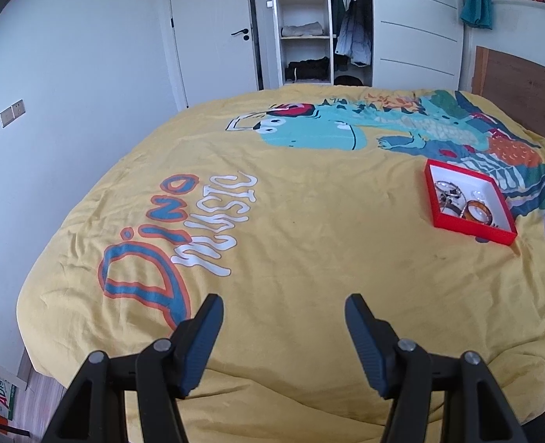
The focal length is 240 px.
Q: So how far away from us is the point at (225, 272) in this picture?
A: 13.5 inches
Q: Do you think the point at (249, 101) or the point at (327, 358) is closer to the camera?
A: The point at (327, 358)
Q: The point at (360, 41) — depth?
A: 48.5 inches
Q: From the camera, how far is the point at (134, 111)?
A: 64.2 inches
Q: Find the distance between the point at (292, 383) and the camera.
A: 8.6 inches
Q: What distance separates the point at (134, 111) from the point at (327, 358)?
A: 84.6 inches
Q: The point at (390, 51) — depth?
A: 47.6 inches
